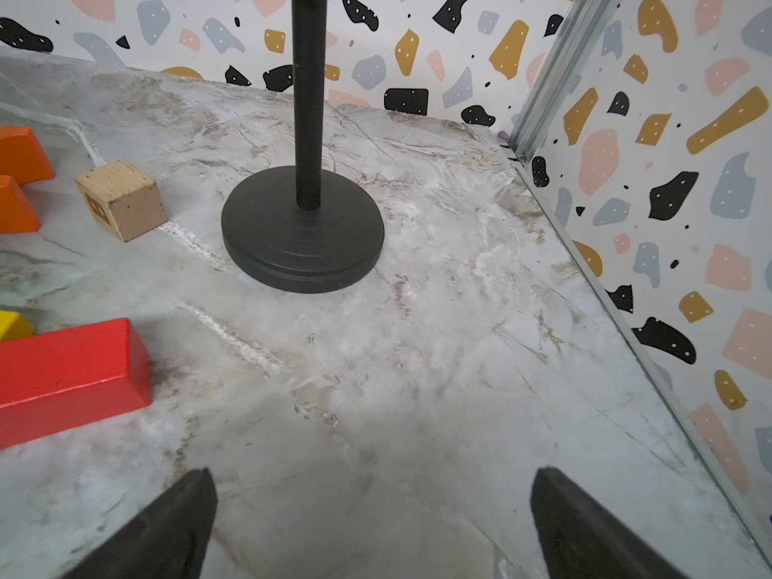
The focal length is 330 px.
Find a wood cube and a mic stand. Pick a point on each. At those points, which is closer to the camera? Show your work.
Wood cube: pixel (121, 200), depth ≈ 19.0 cm
Mic stand: pixel (303, 230), depth ≈ 21.3 cm
Depths: 19.0 < 21.3
Answer: wood cube
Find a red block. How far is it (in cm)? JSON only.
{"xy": [39, 379], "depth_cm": 12.4}
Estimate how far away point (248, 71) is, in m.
0.375
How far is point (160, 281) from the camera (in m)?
0.194
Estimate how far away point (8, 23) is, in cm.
32.1
